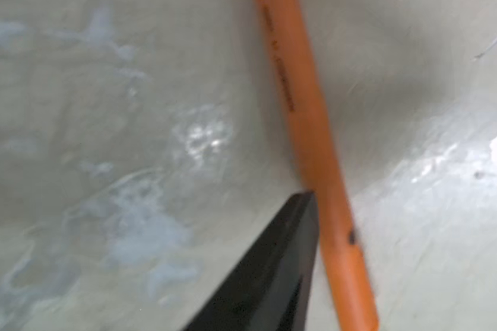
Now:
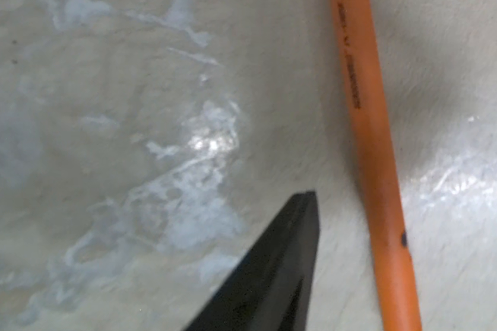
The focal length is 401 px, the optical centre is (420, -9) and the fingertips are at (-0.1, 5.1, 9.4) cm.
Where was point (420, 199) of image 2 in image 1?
[371, 196]
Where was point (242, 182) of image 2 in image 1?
[183, 193]
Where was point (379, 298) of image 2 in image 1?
[333, 295]
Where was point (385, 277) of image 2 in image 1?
[336, 275]
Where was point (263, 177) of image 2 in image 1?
[205, 186]
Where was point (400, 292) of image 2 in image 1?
[352, 289]
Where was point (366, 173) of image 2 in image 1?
[308, 175]
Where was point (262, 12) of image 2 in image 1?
[188, 20]
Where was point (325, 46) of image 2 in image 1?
[256, 51]
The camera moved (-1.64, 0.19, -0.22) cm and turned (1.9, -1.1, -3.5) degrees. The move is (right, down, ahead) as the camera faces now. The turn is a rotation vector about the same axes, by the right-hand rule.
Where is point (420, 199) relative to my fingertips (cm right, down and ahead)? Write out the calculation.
Match in image 1: (371, 196)
Lens distortion: small
Corrected for the turn = (371, 196) rotated by (-1.9, 1.1, 3.5) degrees = (365, 209)
Parallax in x = 365 − 420 = -55 px
Pixels from centre = 365 − 420 = -55 px
Depth = (focal length × move right − pixels from centre × move ahead) / parallax = (401 × (-1.64) − (-55) × (-0.22)) / (-55) = (-657.64 − 12.1) / (-55) = -669.74 / (-55) = 12.2 cm
Right of the camera ≈ 0.0 cm
Down from the camera ≈ 6.0 cm
From the fingertips = (right, down, depth) − fingertips = (0.0, 6.0, 12.2) − (-0.1, 5.1, 9.4) = (0.1, 0.9, 2.8) cm
Would closing now pinch that exact spot? no
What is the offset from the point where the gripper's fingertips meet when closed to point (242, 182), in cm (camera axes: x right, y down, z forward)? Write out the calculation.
Match in image 1: (183, 193)
Lens distortion: small
Corrected for the turn = (183, 193) rotated by (-1.9, 1.1, 3.5) degrees = (177, 193)
Parallax in x = 177 − 242 = -65 px
Pixels from centre = 177 − 420 = -243 px
Depth = (focal length × move right − pixels from centre × move ahead) / parallax = (401 × (-1.64) − (-243) × (-0.22)) / (-65) = (-657.64 − 53.46) / (-65) = -711.1 / (-65) = 10.9 cm
Right of the camera ≈ -4.9 cm
Down from the camera ≈ 4.9 cm
From the fingertips = (right, down, depth) − fingertips = (-4.9, 4.9, 10.9) − (-0.1, 5.1, 9.4) = (-4.8, -0.2, 1.5) cm
Would closing now pinch that exact spot? no
